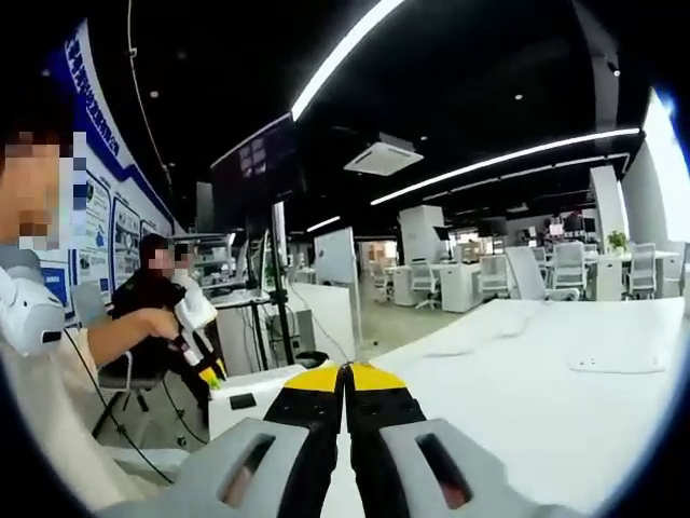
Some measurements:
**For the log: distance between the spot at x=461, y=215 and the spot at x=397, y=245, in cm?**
185.5 cm

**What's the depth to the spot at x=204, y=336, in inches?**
16.8 in

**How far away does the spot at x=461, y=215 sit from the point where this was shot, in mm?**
5003 mm

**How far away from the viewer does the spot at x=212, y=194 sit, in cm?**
105.2 cm

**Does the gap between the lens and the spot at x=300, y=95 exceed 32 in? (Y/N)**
Y

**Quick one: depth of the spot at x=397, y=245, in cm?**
518.2 cm

